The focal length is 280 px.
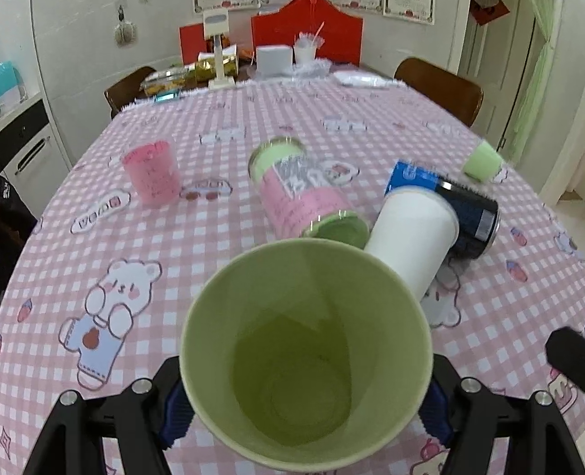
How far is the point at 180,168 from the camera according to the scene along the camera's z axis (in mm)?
365

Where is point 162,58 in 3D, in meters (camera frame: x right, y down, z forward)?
(-0.570, -0.788, 0.935)

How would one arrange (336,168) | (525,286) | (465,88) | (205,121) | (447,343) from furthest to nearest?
1. (465,88)
2. (205,121)
3. (336,168)
4. (525,286)
5. (447,343)

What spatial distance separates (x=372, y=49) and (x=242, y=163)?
3.748 ft

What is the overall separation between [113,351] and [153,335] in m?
0.041

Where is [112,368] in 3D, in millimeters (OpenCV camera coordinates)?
(-145, 101, 171)

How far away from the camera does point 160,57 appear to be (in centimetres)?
93.0

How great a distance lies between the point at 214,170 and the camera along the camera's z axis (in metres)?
0.356

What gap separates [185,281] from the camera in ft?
0.763

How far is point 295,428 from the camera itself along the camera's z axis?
13.0 centimetres

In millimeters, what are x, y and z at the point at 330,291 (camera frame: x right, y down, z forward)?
(16, 23, 116)

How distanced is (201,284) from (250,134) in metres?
0.288

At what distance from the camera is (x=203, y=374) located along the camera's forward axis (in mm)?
81

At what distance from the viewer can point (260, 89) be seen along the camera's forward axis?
62.4 centimetres

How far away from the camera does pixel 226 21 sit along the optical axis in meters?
0.541

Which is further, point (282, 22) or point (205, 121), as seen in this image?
point (282, 22)

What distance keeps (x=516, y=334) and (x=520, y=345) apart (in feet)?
0.040

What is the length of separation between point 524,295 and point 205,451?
12.49 inches

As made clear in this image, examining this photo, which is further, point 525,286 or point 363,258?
point 525,286

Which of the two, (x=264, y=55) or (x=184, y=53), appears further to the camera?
(x=184, y=53)

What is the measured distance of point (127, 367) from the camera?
0.570 feet

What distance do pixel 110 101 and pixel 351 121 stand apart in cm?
64.2

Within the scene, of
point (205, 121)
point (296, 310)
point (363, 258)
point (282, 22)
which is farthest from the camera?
point (282, 22)
